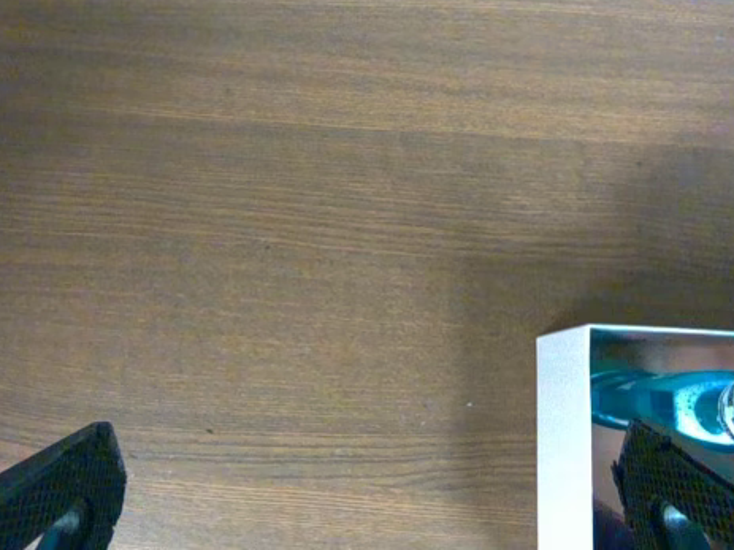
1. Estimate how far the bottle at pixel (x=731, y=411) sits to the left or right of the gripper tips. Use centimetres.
Right: 16.2 centimeters
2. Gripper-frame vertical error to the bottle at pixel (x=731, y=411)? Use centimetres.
Down: 8.9 centimeters
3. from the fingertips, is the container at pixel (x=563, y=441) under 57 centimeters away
Yes
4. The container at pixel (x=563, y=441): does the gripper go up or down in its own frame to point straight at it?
Down
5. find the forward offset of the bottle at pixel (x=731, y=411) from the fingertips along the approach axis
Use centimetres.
Roughly 10.9 centimeters
